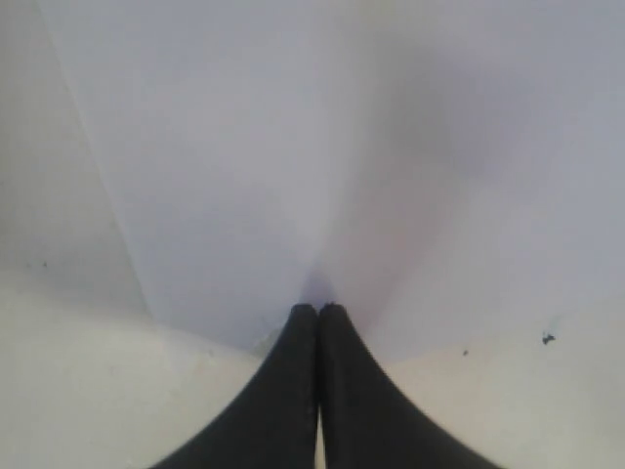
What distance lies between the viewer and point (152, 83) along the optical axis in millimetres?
110

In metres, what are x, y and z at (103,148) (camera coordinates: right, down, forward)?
(-0.048, -0.015, 0.111)

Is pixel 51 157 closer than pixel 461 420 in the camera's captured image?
Yes

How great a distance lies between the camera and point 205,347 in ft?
0.400

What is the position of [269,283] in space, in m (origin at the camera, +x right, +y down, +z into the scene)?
(-0.011, 0.018, 0.121)

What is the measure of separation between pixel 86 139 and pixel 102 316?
0.140ft

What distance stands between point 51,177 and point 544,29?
0.121 meters

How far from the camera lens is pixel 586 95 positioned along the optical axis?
119mm

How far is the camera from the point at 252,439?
0.065m

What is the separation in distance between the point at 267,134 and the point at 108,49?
0.129 feet

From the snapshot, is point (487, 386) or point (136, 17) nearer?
point (136, 17)

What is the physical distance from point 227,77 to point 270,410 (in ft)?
0.240

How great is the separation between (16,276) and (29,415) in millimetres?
36

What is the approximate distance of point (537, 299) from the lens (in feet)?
0.418

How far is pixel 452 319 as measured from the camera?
0.415 ft

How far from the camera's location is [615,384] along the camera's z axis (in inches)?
5.28

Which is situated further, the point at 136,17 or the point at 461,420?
the point at 461,420

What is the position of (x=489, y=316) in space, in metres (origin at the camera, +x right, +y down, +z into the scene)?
(0.047, 0.027, 0.127)

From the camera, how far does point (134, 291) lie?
11.8 cm

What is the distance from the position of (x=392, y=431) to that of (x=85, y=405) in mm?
89

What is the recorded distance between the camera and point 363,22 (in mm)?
112
